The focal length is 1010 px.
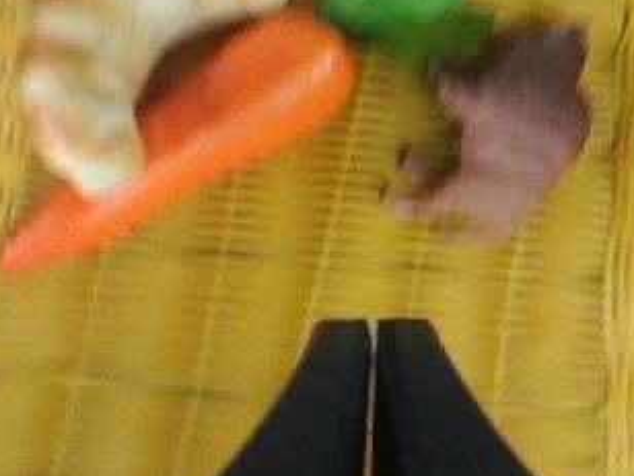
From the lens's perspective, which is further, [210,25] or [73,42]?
[210,25]

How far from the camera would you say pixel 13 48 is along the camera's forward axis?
1.205 feet

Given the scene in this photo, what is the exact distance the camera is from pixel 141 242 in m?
0.369

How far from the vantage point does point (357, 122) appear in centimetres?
37.7

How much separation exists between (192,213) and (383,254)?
2.80 inches

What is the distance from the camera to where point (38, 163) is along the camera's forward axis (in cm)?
37.1

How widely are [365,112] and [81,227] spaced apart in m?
0.110

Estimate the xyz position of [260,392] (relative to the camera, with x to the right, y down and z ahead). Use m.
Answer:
(-0.019, 0.053, 0.357)

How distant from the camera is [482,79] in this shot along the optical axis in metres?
0.358

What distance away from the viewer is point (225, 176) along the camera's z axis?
0.373m

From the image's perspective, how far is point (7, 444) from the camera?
1.159 feet

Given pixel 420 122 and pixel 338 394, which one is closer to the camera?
pixel 338 394

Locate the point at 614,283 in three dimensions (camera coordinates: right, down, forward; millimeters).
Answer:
(105, 16, 357)

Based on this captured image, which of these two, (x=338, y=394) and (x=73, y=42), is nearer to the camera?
(x=338, y=394)

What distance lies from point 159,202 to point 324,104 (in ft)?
0.215

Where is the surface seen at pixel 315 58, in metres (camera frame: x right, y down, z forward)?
(0.000, -0.062, 0.347)

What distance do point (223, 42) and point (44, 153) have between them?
0.078 meters

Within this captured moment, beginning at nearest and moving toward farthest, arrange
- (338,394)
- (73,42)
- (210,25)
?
(338,394)
(73,42)
(210,25)

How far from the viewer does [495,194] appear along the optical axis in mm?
348

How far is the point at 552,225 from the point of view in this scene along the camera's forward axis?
0.367 meters

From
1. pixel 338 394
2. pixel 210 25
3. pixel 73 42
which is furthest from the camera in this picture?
pixel 210 25

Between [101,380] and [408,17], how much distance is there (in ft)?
0.546

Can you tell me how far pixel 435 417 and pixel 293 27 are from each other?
0.277 meters
